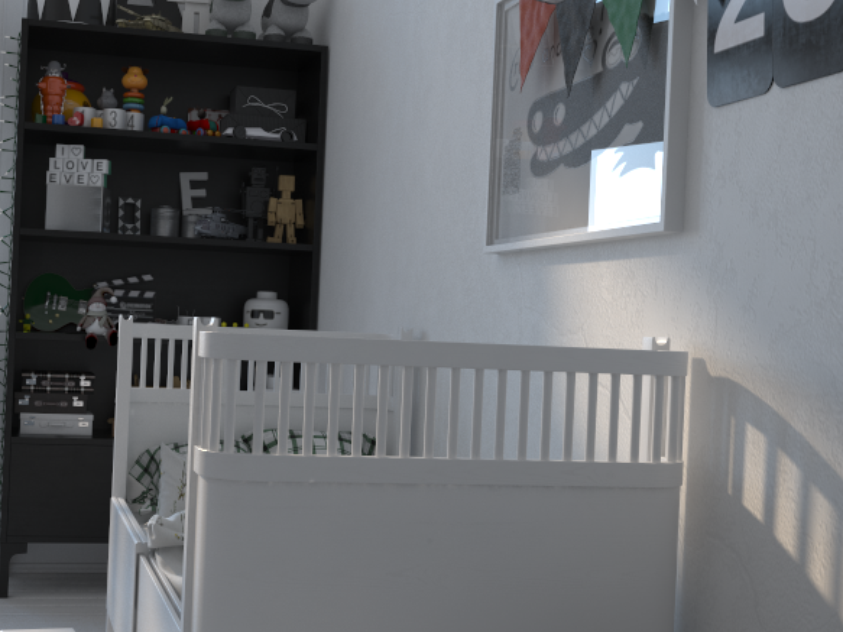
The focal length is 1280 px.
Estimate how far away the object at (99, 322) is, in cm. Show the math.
Opposite edges: (104, 288), (112, 344)
Actual size ≈ 16.7 cm
Size in the image = sqrt((112 - 104)^2 + (344 - 288)^2) = 57 px
Distance from the camera = focal length * actual size / size in the image = 1280 * 16.7 / 57 = 375.0 cm
